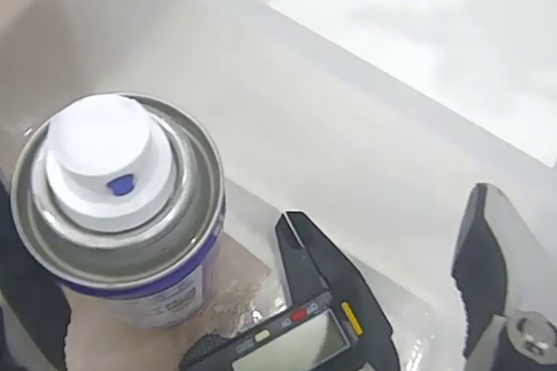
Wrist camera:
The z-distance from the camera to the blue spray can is 0.094 m.
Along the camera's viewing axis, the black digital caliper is 0.164 m out.
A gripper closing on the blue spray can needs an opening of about 0.048 m.
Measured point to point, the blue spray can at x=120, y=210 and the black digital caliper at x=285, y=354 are 0.098 m apart.
